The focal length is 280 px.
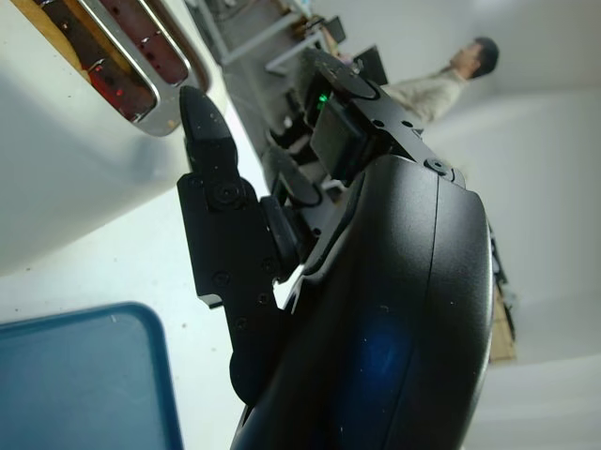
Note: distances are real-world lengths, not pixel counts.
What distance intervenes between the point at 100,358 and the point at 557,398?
372.0 cm

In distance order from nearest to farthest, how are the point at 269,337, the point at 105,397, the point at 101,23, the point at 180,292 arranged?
the point at 269,337
the point at 101,23
the point at 105,397
the point at 180,292

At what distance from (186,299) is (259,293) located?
26.7cm

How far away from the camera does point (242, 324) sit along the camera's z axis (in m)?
0.07

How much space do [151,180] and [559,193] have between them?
3465 millimetres

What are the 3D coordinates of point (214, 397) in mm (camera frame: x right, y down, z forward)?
(-84, 190, 303)

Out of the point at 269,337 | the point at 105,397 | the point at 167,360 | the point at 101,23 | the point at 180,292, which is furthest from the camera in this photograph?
the point at 180,292

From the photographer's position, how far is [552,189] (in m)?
2.54

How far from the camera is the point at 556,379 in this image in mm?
2477

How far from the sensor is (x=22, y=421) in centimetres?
16.0

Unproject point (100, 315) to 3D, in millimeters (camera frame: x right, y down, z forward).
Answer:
(-150, 73, 219)

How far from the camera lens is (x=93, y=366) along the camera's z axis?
0.672ft

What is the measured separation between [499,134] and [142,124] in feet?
10.98

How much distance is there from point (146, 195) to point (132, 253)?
0.612ft

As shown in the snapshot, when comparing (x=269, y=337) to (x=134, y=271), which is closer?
(x=269, y=337)

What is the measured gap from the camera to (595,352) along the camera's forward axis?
7.740ft

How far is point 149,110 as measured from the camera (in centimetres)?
10.7

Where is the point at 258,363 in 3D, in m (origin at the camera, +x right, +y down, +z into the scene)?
(-0.008, 0.033, 0.066)

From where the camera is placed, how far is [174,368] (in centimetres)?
26.8

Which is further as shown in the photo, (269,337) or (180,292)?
(180,292)

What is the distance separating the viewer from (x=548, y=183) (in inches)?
100.36

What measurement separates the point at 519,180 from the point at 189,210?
132.64 inches

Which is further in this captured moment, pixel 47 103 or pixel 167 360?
pixel 167 360
